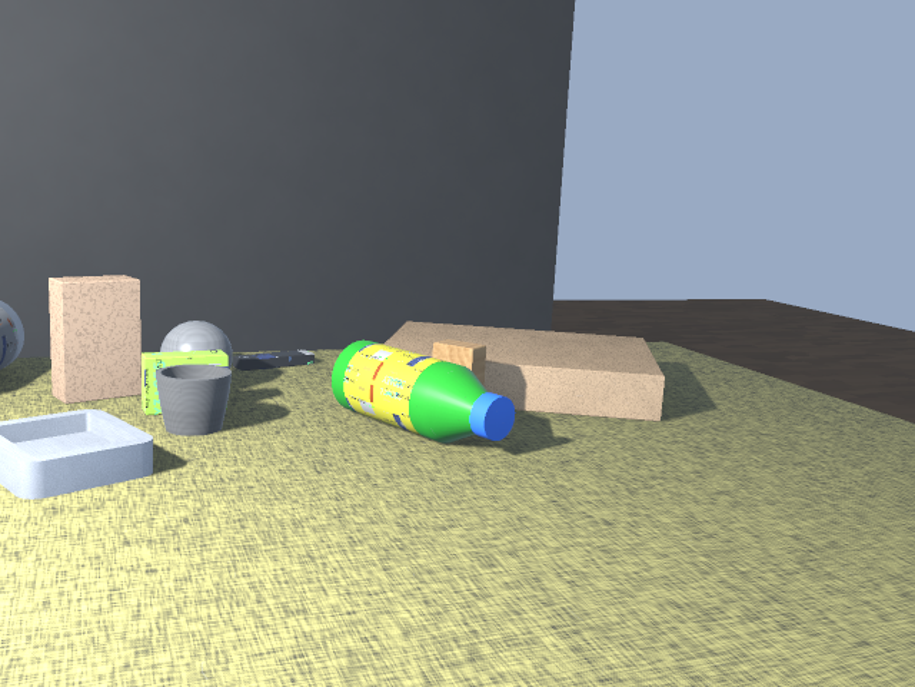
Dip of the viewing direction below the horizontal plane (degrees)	11
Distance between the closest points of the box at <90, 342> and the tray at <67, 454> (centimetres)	10
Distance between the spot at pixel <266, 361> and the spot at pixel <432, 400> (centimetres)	27
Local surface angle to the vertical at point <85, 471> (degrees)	0
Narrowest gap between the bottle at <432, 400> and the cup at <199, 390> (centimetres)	8
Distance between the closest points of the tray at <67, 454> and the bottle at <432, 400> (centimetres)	16
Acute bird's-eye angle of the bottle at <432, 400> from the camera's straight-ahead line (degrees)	45
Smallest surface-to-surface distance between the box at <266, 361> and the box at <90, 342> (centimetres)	11
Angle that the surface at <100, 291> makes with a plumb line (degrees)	0
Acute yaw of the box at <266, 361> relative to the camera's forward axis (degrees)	52
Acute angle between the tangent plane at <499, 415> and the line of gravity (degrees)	0
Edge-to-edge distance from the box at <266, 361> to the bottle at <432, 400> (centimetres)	16
